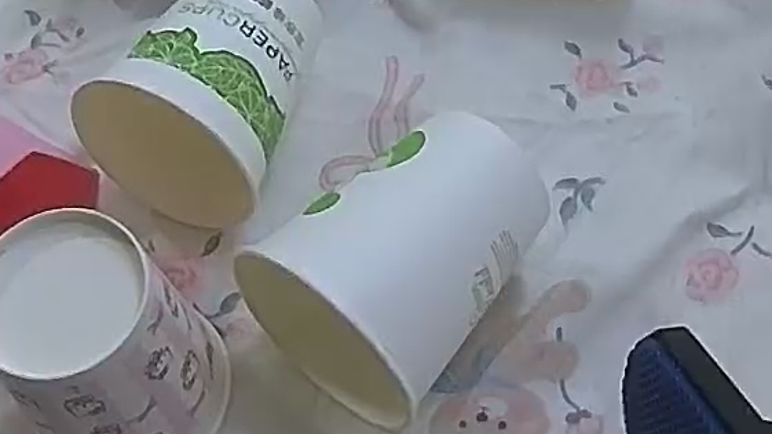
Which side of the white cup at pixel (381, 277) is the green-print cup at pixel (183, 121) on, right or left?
left
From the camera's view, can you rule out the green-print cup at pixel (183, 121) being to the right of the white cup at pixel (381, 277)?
yes
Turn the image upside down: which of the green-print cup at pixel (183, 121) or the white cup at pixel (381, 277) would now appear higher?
the white cup
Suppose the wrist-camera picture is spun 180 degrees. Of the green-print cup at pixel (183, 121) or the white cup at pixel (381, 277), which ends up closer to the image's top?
the white cup
